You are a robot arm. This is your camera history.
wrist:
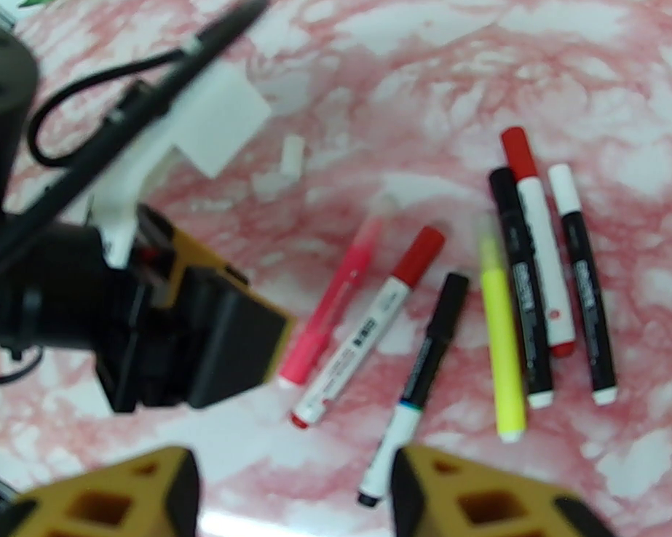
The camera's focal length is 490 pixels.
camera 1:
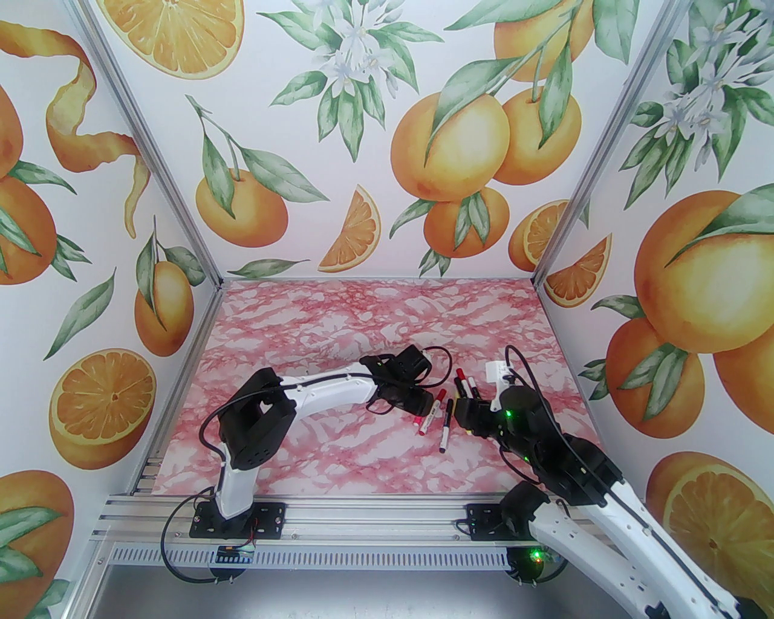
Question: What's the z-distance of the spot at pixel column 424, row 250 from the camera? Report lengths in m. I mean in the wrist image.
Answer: 0.286

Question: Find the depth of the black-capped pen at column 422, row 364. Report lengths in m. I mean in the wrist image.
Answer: 0.266

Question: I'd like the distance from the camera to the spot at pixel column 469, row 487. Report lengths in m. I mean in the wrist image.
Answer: 0.074

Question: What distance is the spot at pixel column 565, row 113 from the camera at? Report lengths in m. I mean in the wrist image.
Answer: 0.290

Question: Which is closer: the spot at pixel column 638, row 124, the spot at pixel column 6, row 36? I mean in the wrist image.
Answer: spot at pixel column 6, row 36

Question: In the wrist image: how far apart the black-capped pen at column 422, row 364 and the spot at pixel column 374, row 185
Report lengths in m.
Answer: 0.125

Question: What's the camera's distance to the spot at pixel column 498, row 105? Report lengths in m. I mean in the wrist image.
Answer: 0.308

